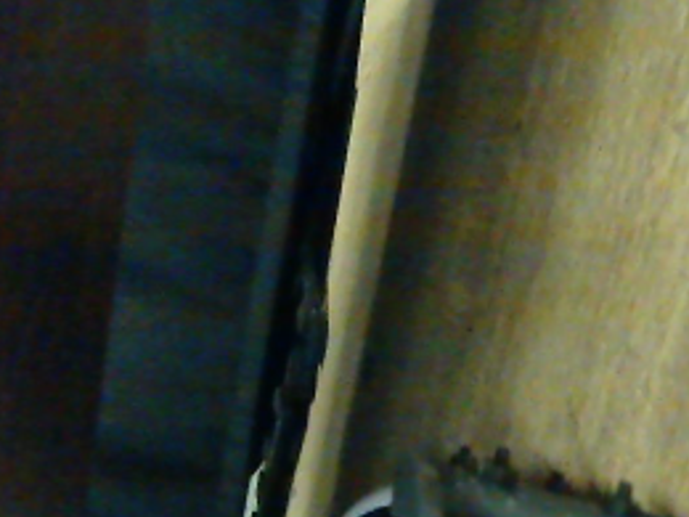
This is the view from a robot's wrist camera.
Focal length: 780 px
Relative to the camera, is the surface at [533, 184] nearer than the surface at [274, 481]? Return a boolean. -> True
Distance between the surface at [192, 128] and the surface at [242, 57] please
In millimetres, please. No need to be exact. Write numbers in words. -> Fifty-two millimetres
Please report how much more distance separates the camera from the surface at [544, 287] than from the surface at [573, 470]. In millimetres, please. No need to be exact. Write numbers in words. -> Twenty-four millimetres
